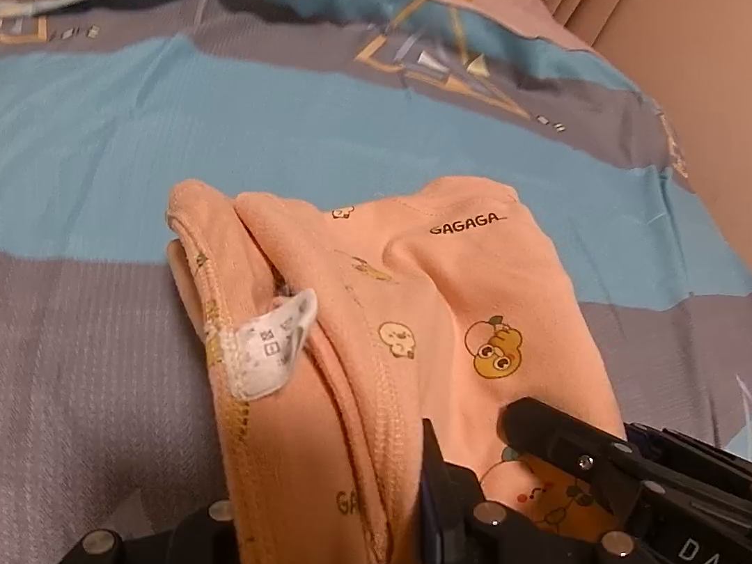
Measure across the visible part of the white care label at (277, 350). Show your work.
Physical size ≈ 1.5 cm
Edges: (258, 316), (291, 374)
Apparent size = √((291 - 258)² + (374 - 316)²) = 67 px
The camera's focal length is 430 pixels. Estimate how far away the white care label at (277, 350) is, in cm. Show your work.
Depth = focal length · physical size / apparent size = 430 · 1.5 / 67 = 9.6 cm
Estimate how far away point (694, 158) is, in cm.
93.1
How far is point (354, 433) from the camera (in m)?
0.093
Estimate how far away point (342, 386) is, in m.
0.096
